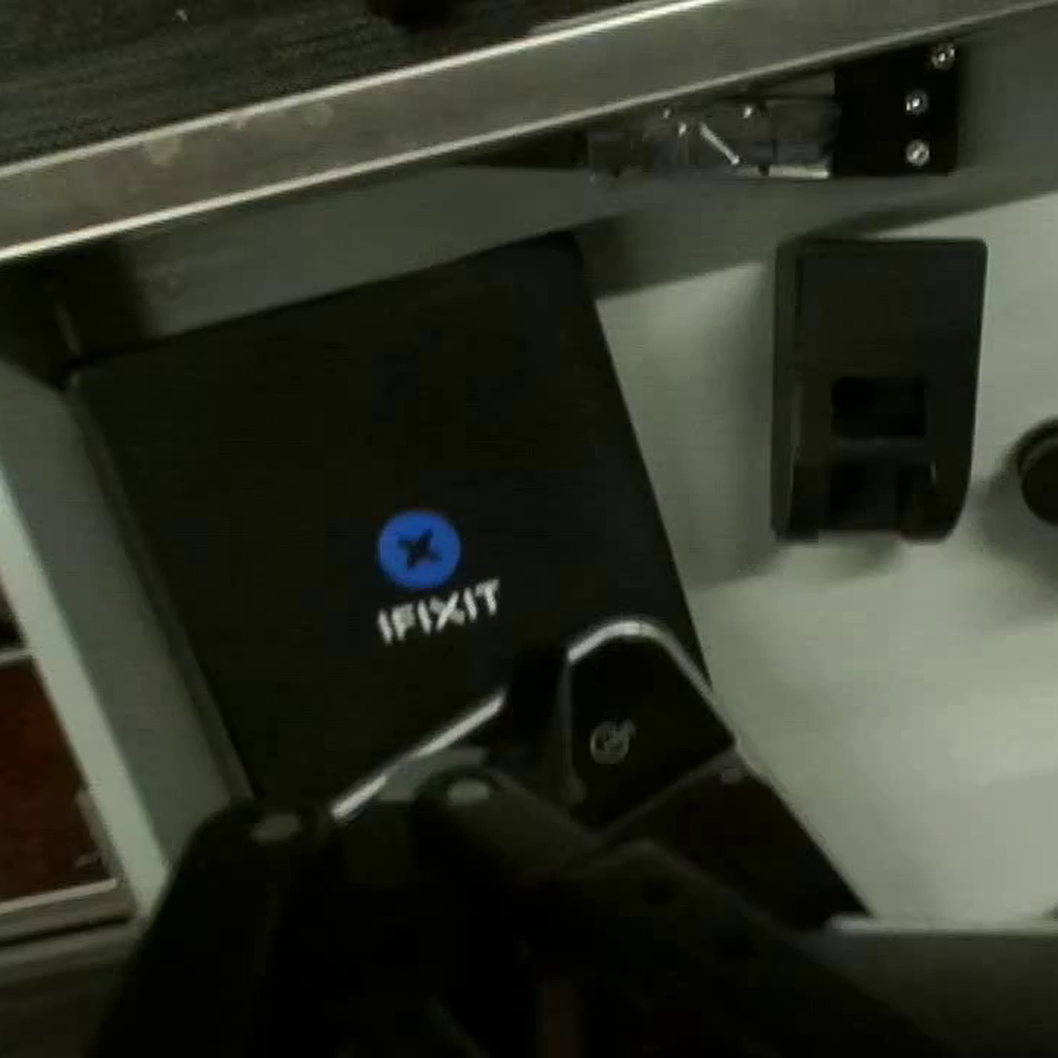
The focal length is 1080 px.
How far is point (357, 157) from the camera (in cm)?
21.7
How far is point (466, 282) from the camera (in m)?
0.268
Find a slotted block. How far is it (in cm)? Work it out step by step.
Pixel: (880, 351)
Edges: (874, 536), (881, 240)
Size in pixels = sqrt((881 - 874)^2 + (536 - 240)^2) = 296 px
Actual size ≈ 7.7 cm
Depth = focal length * actual size / size in pixels = 1080 * 7.7 / 296 = 28.1 cm
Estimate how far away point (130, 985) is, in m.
0.086
